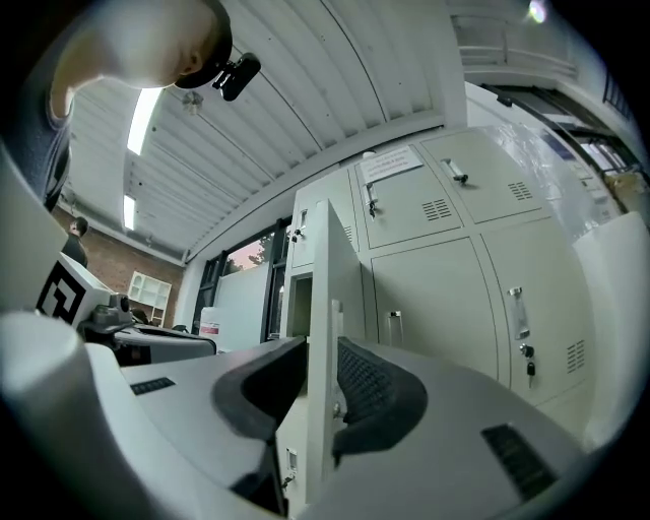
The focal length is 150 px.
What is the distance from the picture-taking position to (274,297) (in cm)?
160.1

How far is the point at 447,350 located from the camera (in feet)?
0.775

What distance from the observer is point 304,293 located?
590 mm

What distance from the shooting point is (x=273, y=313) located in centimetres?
152.4

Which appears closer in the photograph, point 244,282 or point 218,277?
point 244,282

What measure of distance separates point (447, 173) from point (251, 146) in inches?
72.01

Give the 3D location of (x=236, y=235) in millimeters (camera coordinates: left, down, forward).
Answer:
(1489, -462, 2428)

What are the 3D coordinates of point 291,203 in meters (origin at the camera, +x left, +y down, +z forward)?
(0.378, -0.721, 1.812)

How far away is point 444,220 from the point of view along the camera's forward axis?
13.06 inches

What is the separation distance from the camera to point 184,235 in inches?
106.70

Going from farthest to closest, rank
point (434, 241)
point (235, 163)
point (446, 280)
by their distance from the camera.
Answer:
1. point (235, 163)
2. point (434, 241)
3. point (446, 280)

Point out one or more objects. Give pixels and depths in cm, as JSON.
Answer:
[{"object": "door", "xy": [329, 265], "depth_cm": 17.9}]

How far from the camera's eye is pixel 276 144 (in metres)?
1.383

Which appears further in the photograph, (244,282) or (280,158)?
(244,282)

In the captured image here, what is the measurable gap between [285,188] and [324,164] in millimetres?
533

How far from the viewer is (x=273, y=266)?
1.716 meters

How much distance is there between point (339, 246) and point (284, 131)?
1703 mm

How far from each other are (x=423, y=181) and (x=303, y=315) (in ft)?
2.023
